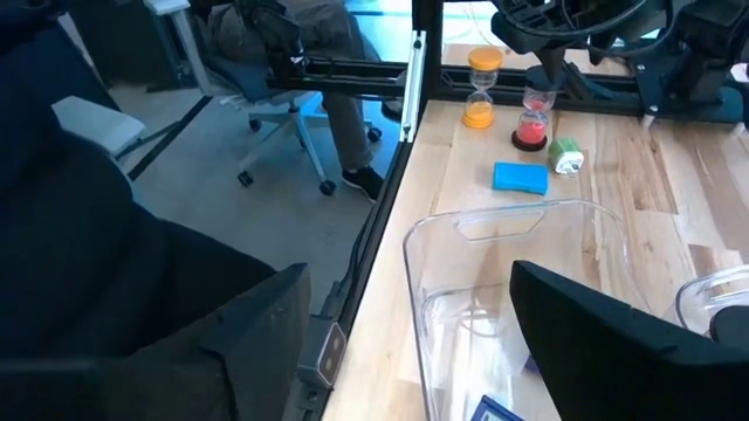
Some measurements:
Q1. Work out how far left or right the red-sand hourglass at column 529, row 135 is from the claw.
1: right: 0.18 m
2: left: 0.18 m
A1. 1

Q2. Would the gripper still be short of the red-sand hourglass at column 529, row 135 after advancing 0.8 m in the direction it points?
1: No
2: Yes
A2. 1

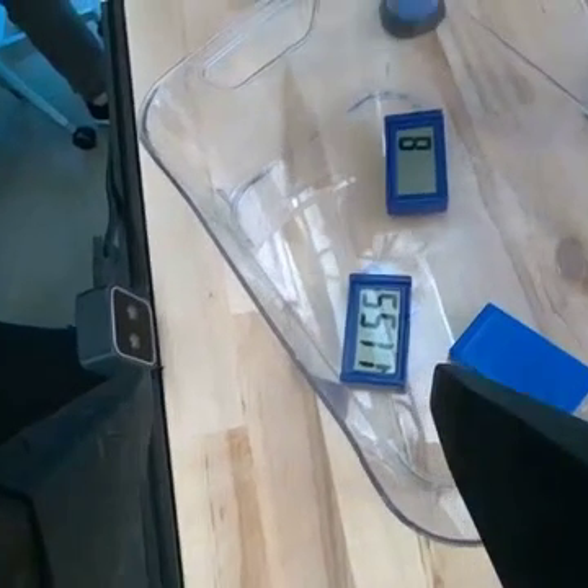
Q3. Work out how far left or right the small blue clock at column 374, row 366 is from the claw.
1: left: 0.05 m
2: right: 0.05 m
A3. 2

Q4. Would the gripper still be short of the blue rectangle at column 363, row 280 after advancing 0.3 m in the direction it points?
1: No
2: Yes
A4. 1

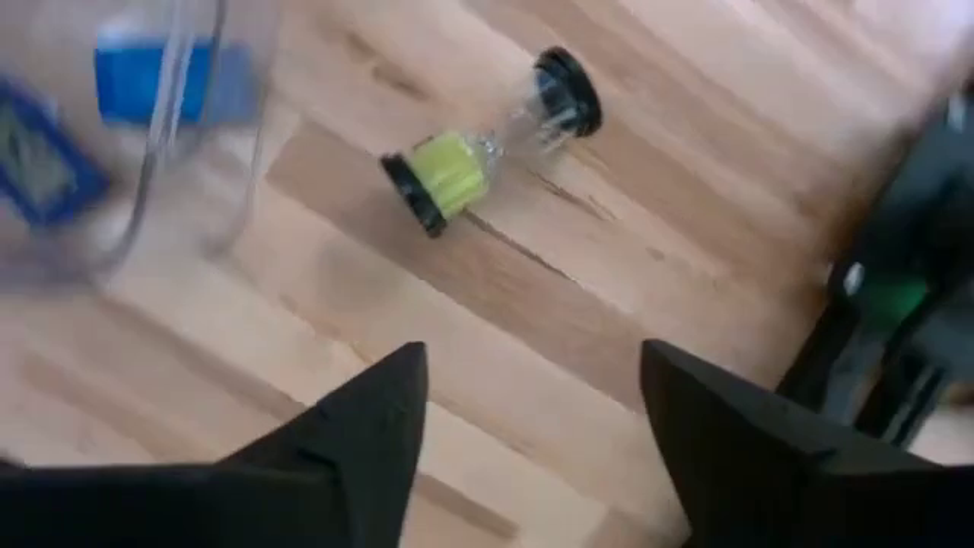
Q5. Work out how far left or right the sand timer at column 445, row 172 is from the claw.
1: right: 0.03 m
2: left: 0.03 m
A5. 2

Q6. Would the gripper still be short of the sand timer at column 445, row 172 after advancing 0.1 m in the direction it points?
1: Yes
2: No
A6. 1

